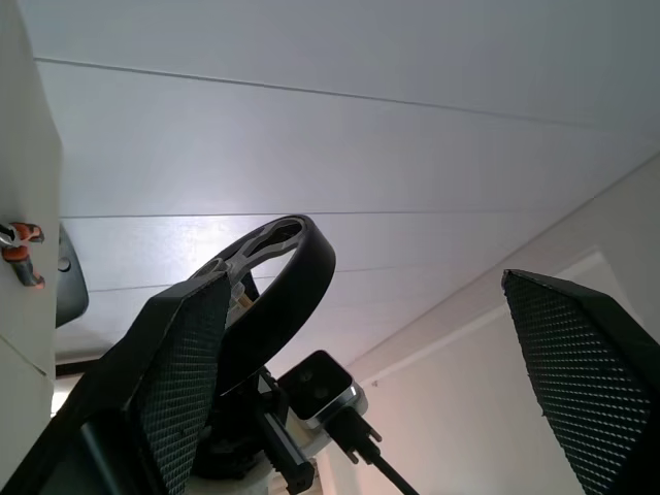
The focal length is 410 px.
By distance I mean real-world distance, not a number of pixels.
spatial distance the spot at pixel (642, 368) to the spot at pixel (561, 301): 0.02 m
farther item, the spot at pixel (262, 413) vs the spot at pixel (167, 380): The spot at pixel (262, 413)
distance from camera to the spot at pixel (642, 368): 0.06 m
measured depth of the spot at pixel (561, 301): 0.08 m
